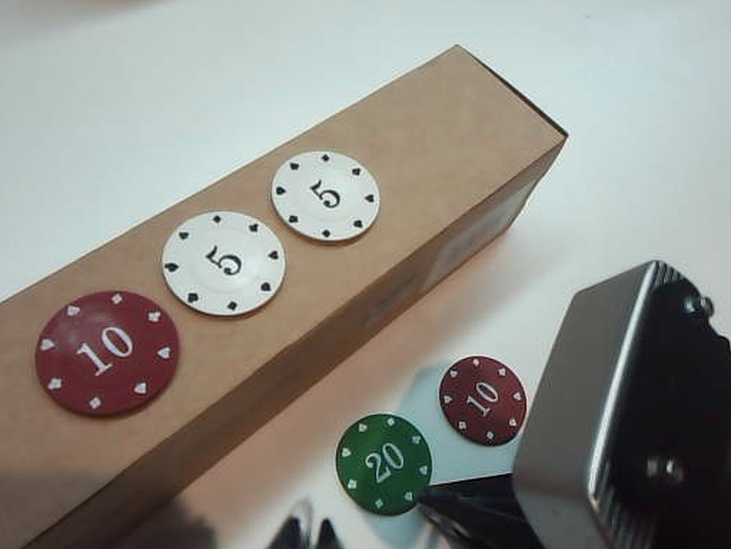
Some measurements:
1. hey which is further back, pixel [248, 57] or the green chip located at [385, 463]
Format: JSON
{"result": "pixel [248, 57]"}
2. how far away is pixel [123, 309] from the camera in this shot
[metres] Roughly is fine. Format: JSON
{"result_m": 0.20}
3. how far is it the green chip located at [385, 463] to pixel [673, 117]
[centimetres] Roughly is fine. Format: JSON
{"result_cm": 28}
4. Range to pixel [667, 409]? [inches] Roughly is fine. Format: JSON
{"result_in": 5}
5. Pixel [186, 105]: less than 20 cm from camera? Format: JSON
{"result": false}
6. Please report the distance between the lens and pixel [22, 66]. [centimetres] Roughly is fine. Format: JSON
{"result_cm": 32}
